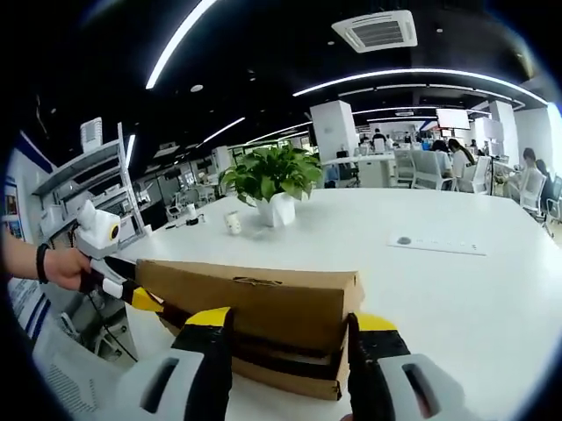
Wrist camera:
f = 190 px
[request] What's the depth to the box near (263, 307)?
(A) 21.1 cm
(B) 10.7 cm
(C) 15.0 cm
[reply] B
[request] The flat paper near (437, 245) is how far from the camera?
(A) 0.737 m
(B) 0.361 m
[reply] B
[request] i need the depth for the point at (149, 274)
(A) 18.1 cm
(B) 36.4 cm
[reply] A
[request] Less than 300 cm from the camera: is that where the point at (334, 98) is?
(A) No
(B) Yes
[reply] A
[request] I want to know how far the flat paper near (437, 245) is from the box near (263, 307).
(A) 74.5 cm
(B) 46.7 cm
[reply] B
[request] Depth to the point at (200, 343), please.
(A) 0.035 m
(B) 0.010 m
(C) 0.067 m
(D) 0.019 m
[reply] C
